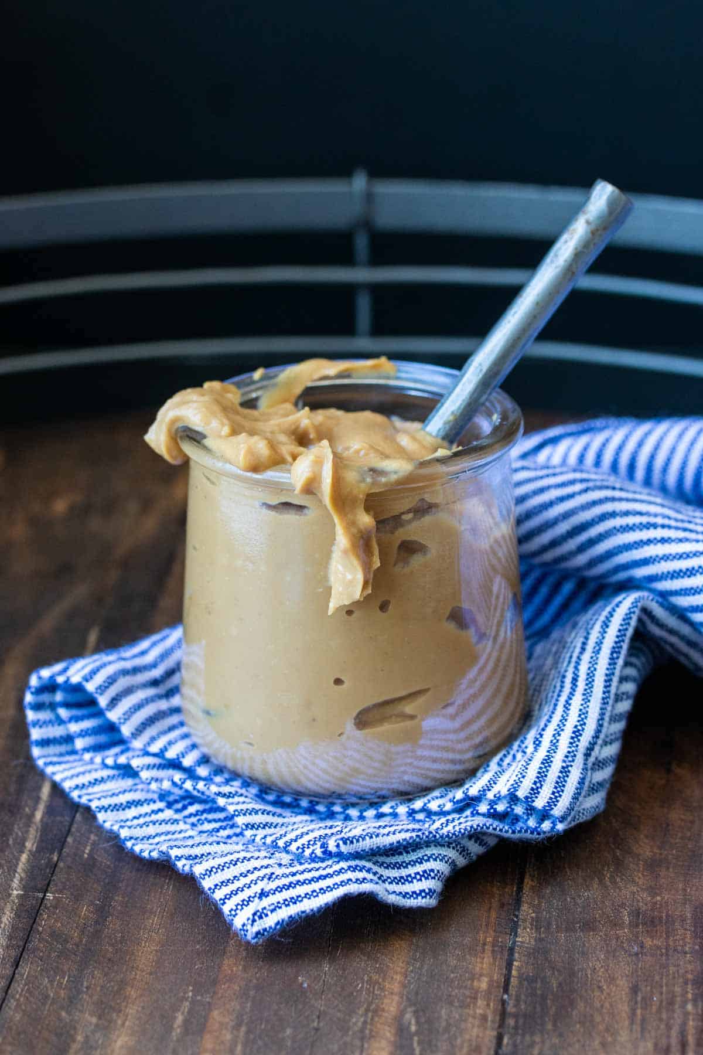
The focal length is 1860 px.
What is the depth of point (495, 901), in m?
0.408
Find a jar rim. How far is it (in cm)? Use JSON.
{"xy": [399, 382], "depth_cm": 46.3}
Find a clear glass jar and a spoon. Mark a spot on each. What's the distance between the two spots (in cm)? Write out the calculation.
Clear glass jar: pixel (377, 647), depth ~ 41.0 cm
Spoon: pixel (530, 308), depth ~ 41.5 cm
Gap in the image plane ~ 8.3 cm
Depth gap = 41.5 - 41.0 = 0.5 cm
Total distance = sqrt(gap in the image plane**2 + depth gap**2) = sqrt(8.3**2 + 0.5**2) = 8.3 cm
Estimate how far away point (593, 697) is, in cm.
43.5
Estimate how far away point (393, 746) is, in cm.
42.2
